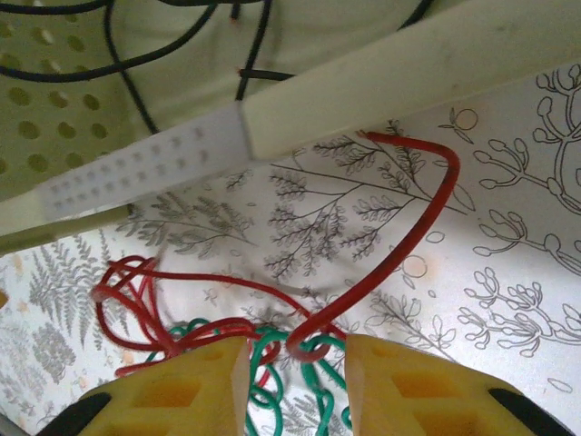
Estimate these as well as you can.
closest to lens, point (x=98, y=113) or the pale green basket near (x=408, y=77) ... the pale green basket near (x=408, y=77)
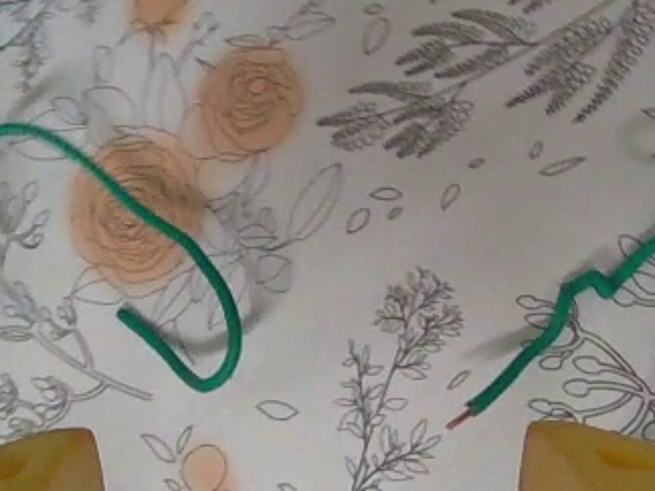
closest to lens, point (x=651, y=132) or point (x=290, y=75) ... point (x=651, y=132)
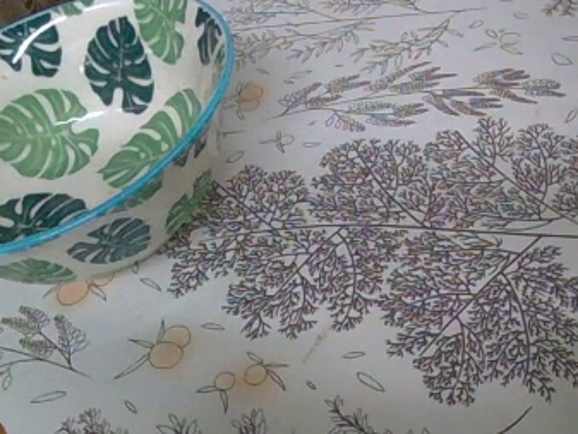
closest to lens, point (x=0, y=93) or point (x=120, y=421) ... point (x=120, y=421)
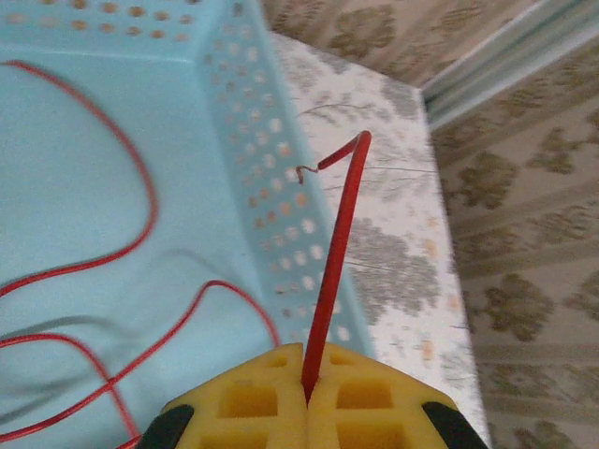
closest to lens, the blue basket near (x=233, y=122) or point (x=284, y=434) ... point (x=284, y=434)
